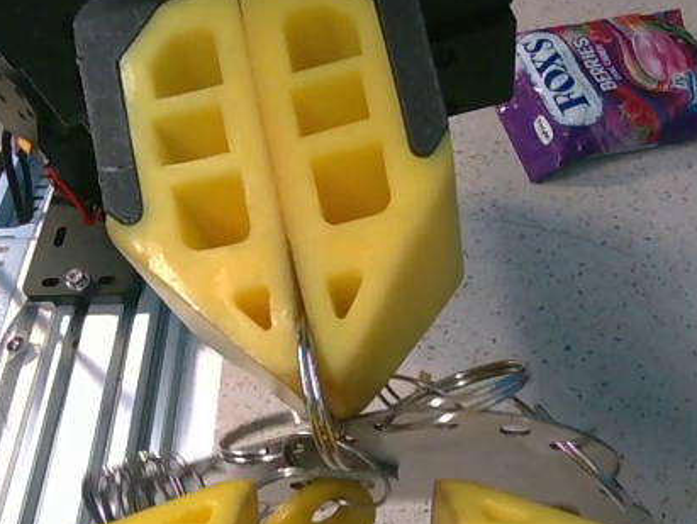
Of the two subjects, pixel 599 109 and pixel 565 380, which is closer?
pixel 565 380

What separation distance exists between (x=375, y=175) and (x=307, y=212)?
1.2 centimetres

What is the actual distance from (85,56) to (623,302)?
0.348 meters

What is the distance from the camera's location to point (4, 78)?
0.332 meters

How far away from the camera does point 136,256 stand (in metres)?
0.095

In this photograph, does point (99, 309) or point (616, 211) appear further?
point (616, 211)

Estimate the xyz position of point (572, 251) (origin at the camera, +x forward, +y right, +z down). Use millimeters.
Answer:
(406, 136, -6)

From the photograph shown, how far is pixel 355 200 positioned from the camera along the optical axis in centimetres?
9.9

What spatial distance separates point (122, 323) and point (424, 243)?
32.9 centimetres

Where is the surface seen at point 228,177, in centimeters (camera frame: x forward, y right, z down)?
(9.5, -1.7, -1.2)

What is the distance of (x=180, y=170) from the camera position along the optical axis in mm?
95

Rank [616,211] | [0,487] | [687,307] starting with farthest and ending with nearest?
[616,211]
[687,307]
[0,487]

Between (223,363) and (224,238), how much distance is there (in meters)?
0.277

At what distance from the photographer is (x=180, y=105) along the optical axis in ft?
0.319

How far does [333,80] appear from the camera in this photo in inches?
3.76

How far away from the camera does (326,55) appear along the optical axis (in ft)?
0.343

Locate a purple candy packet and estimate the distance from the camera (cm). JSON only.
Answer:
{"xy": [628, 66], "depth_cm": 45.9}

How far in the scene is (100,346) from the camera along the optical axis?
37.7cm
